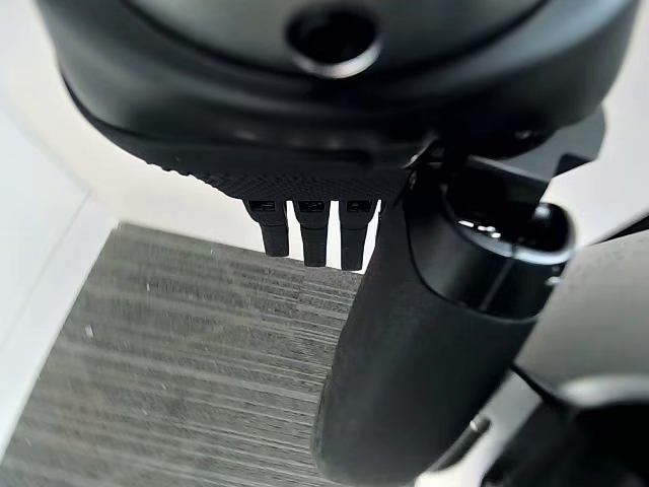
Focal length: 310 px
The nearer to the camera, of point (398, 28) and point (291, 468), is point (398, 28).
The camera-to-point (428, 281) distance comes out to 56 mm.
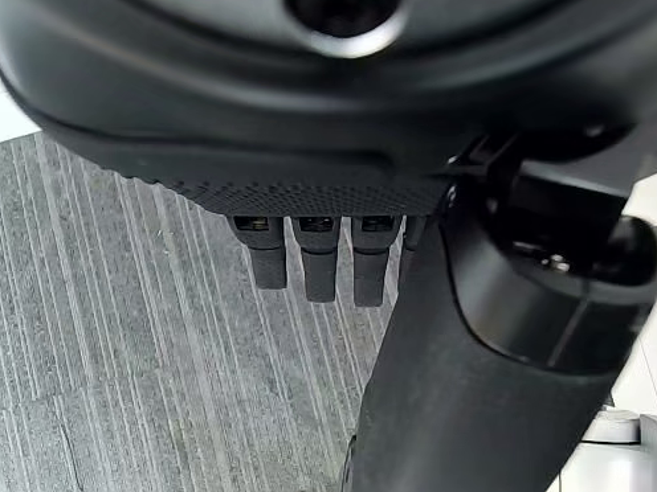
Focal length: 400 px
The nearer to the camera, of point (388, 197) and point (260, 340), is point (388, 197).
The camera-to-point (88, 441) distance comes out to 582 mm.
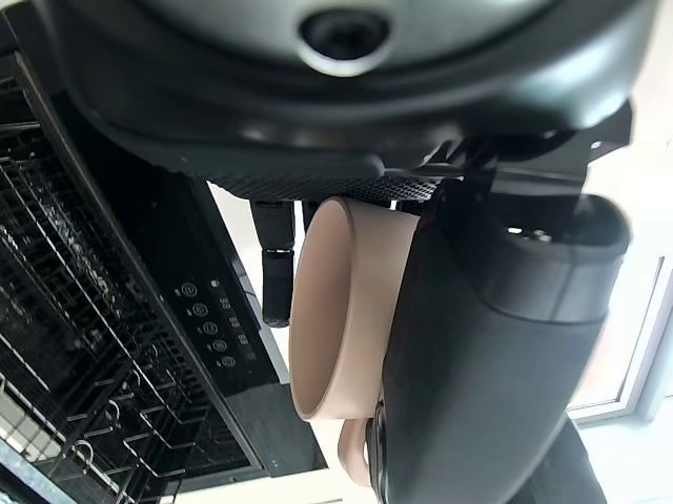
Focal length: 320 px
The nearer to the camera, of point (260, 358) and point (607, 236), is point (607, 236).
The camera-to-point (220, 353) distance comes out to 409 mm.
